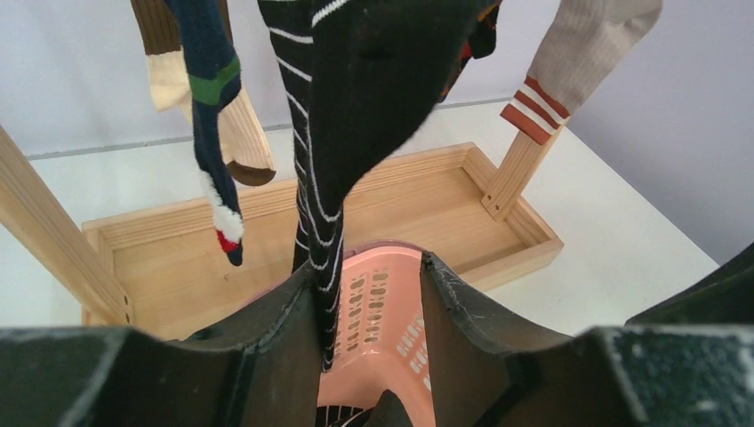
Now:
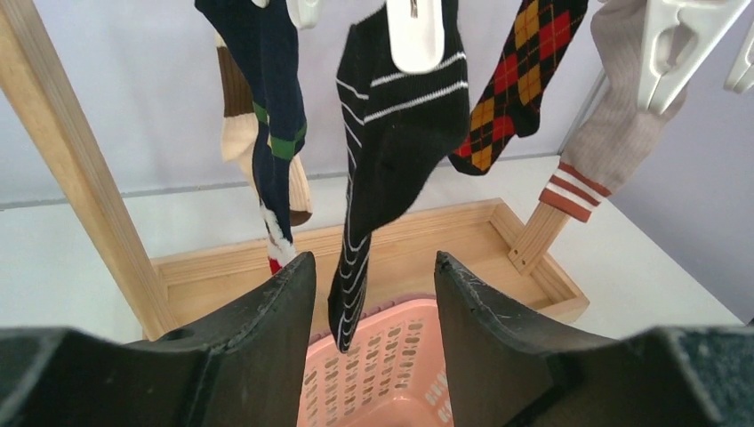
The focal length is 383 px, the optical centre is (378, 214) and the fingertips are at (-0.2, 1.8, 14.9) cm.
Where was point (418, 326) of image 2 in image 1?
[383, 277]
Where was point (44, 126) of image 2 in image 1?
out of view
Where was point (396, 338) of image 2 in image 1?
[360, 290]
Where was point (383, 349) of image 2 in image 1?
[347, 302]
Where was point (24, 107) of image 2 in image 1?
out of view
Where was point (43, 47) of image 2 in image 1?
out of view
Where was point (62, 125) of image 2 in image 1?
out of view
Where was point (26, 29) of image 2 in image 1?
out of view
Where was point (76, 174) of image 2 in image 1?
out of view
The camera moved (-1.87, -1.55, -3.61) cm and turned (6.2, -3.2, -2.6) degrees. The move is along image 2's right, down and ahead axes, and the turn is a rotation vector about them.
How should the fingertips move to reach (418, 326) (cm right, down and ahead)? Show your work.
In image 1: (383, 277)
Lens distortion: small
Without the rotation = (383, 277) rotated by (-6.2, 3.2, 2.6) degrees = (401, 321)
Disparity in x = 401 - 418 = -17 px
Pixels from centre = 401 - 378 = 23 px
Depth = (focal length · move right - pixels from centre · move ahead) / disparity = (383 · (-1.87) - 23 · (-3.61)) / (-17) = (-716.21 - (-83.03)) / (-17) = -633.18 / (-17) = 37.2 cm
Right of the camera = (x - centre x) · depth / focal length = (418 - 378) · 37.2 / 383 = 3.9 cm
Down from the camera = (y - centre y) · depth / focal length = (326 - 214) · 37.2 / 383 = 10.9 cm
Offset = (right, down, depth) - fingertips = (3.9, 10.9, 37.2) - (-0.2, 1.8, 14.9) = (4.1, 9.1, 22.3) cm
Between the fingers? no
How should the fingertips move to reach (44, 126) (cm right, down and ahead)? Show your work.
In image 1: out of view, so can't triangulate
Depth ≈ 20.7 cm
Right of the camera ≈ -18.3 cm
Down from the camera ≈ -4.8 cm
Offset = (right, down, depth) - fingertips = (-18.3, -4.8, 20.7) - (-0.2, 1.8, 14.9) = (-18.1, -6.6, 5.8) cm
Between the fingers? no
